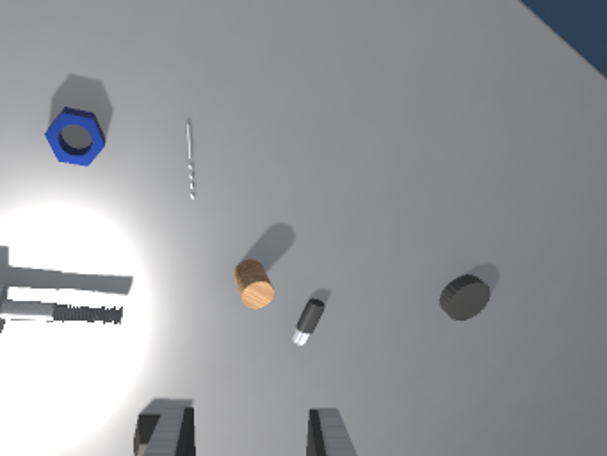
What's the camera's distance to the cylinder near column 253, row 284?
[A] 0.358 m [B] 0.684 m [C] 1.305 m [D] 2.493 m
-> [A]
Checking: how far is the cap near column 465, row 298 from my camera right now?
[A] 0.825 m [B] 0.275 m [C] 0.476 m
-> [C]
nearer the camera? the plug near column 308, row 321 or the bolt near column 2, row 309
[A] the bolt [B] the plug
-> [A]
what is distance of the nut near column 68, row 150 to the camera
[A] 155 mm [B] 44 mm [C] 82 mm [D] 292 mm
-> [D]
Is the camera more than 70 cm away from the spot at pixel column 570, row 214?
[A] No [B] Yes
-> [A]
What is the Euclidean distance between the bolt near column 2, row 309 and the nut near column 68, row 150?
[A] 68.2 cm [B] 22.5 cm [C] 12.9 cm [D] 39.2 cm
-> [C]
